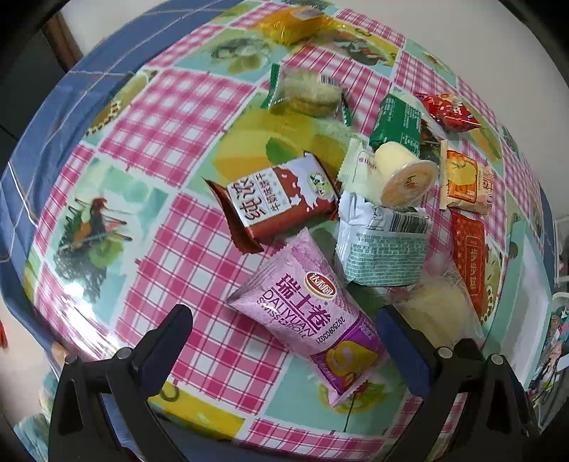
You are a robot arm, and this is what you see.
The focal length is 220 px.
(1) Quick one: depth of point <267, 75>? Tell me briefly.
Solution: Roughly 173 mm from the viewpoint.
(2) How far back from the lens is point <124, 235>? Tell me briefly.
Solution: It's about 135 mm away.
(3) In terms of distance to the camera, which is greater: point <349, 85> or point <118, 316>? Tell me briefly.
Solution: point <349, 85>
